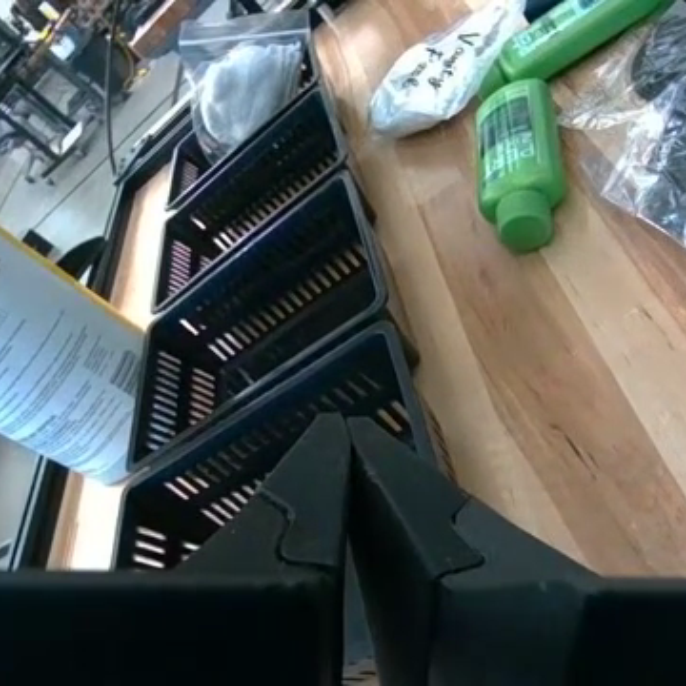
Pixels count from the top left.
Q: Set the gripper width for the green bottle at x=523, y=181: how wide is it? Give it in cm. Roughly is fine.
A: 4 cm.
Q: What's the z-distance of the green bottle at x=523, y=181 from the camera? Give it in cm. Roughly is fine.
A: 27 cm.
